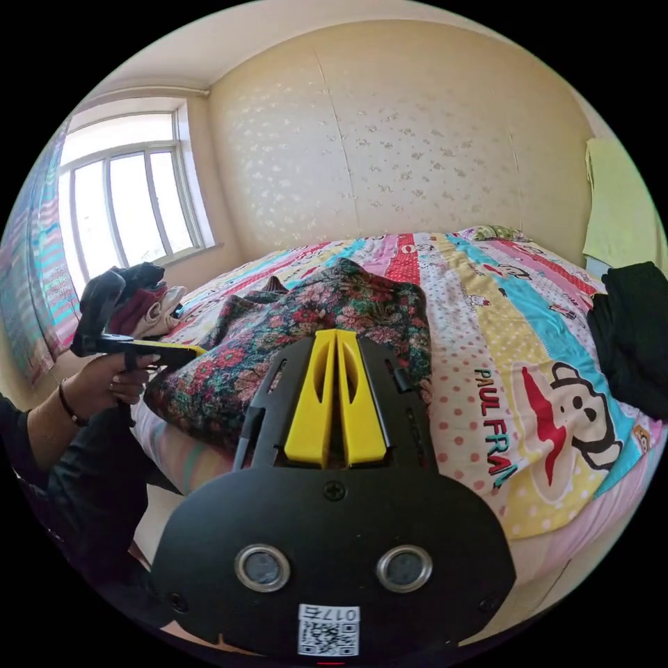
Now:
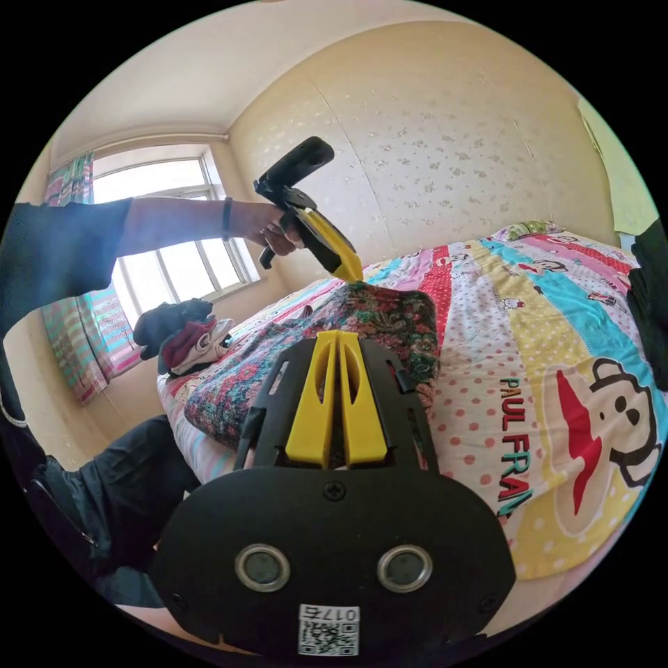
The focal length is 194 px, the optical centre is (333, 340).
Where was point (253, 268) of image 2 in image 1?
[209, 233]
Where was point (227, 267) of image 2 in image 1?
[182, 230]
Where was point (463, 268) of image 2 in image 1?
[430, 259]
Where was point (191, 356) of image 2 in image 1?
[139, 328]
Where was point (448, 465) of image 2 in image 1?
[440, 447]
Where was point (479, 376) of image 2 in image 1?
[456, 365]
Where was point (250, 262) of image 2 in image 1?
[206, 227]
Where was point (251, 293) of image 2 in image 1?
[205, 259]
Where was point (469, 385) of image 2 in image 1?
[448, 373]
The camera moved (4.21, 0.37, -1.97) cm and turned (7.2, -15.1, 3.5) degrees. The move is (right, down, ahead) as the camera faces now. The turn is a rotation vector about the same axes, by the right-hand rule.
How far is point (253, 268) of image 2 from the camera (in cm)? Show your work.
Same point in image 1: (209, 233)
Lens distortion: too large to triangulate
Depth ≈ 207.9 cm
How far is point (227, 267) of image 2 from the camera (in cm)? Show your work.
Same point in image 1: (182, 230)
Lens distortion: too large to triangulate
Depth ≈ 206.4 cm
